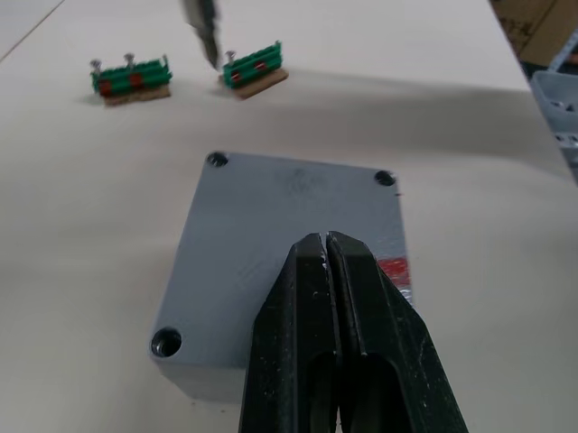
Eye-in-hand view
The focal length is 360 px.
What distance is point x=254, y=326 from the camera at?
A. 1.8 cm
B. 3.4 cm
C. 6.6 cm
C
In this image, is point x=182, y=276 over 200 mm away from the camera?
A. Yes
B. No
B
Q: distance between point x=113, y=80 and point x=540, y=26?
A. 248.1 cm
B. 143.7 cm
B
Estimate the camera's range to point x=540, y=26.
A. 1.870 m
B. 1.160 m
B
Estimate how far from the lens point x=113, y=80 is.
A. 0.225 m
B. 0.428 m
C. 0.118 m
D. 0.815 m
A
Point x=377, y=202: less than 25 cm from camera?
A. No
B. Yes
B
